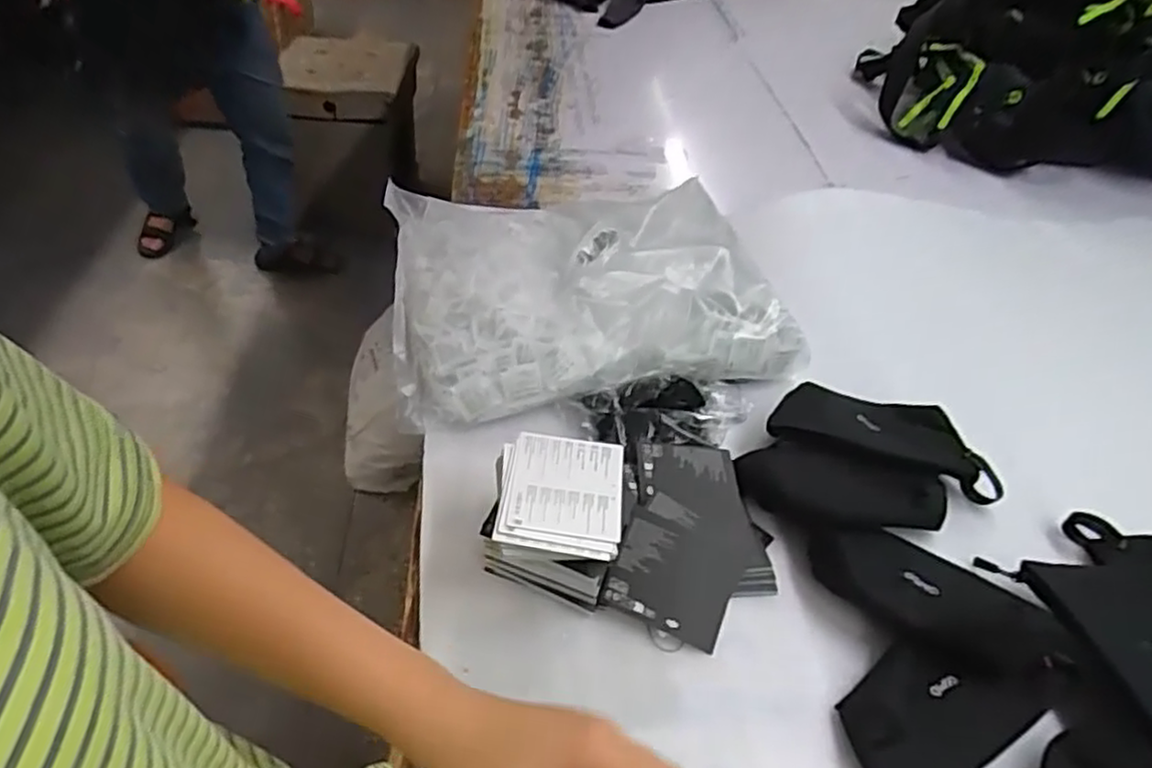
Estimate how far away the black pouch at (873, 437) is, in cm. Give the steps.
Edge pixels: (770, 414), (1004, 490)
Real size ~ 24.8 cm
Size in pixels = sqrt((1004 - 770)**2 + (490 - 414)**2) = 246 px
Focal length ~ 720 px
Depth = focal length * real size / size in pixels = 720 * 24.8 / 246 = 72.6 cm
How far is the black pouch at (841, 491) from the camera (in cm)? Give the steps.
Edge pixels: (734, 467), (946, 515)
Real size ~ 20.3 cm
Size in pixels = sqrt((946 - 734)**2 + (515 - 467)**2) = 217 px
Depth = focal length * real size / size in pixels = 720 * 20.3 / 217 = 67.4 cm
